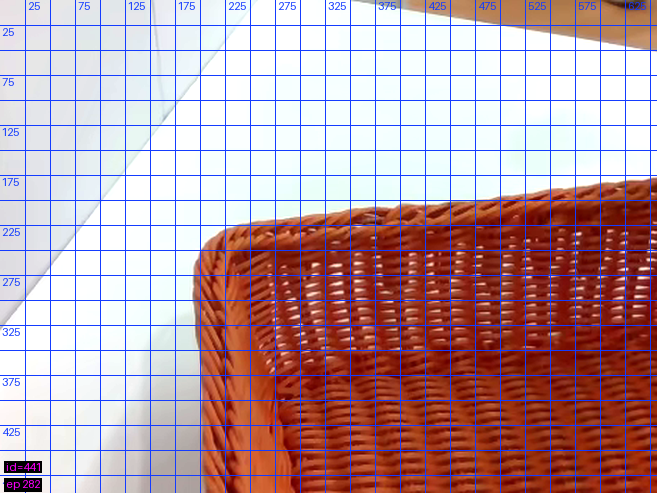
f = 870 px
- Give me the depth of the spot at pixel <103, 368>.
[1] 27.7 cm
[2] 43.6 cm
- [2] 43.6 cm
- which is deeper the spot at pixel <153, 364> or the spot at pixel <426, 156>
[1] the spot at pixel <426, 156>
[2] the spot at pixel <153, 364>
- [1] the spot at pixel <426, 156>
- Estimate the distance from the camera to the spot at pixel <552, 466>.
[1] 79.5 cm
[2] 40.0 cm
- [2] 40.0 cm
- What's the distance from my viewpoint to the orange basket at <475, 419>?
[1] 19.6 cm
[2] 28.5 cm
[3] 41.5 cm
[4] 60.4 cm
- [3] 41.5 cm
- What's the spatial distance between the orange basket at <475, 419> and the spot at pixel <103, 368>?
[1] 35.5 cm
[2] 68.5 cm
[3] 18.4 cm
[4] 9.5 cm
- [3] 18.4 cm
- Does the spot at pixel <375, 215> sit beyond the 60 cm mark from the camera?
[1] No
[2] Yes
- [1] No
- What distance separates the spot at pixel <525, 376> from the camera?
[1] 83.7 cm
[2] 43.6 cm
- [2] 43.6 cm
